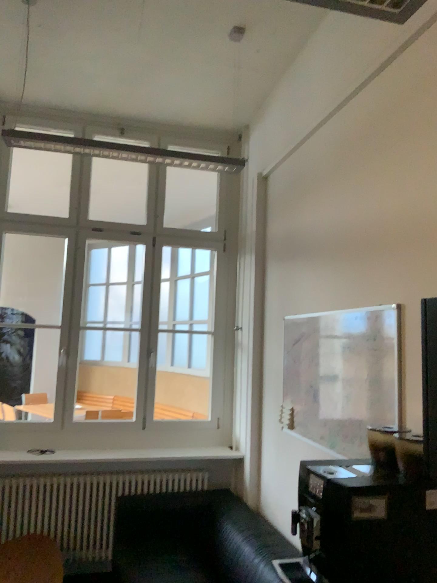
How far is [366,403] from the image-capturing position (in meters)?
2.07

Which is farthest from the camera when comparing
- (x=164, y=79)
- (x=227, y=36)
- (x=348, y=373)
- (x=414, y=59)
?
(x=164, y=79)

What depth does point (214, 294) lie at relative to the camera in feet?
13.9

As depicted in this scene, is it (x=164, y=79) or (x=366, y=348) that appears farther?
(x=164, y=79)

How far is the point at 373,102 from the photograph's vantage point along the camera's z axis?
218 centimetres

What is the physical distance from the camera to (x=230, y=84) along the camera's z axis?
3375 millimetres

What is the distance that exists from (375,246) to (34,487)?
115 inches

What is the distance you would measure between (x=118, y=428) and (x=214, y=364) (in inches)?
37.1

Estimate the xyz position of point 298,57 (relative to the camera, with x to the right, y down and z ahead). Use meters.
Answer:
(0.50, -1.42, 3.02)

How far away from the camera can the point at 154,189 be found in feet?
13.1

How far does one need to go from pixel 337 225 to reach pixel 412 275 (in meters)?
0.67

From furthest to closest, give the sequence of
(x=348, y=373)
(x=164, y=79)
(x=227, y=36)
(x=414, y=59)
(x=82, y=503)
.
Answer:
(x=82, y=503)
(x=164, y=79)
(x=227, y=36)
(x=348, y=373)
(x=414, y=59)

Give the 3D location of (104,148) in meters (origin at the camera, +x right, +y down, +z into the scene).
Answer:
(-0.64, -0.78, 2.76)

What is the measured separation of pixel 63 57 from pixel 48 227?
1.30m

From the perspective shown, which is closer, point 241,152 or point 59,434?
point 59,434

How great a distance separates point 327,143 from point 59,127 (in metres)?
2.40

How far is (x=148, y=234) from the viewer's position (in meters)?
4.04

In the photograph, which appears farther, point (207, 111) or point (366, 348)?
point (207, 111)

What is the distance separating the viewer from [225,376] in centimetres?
407

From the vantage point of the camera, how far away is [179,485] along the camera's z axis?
3.75 m

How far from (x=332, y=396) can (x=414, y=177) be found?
109 centimetres

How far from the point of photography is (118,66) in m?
3.20

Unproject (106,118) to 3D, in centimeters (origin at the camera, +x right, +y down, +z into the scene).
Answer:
(-90, -135, 393)
